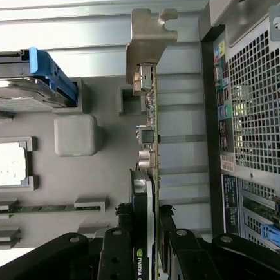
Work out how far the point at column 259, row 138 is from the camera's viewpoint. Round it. 9 inches
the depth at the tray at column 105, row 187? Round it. 12 inches
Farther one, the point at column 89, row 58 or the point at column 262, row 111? the point at column 89, row 58
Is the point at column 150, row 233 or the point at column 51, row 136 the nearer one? the point at column 150, row 233
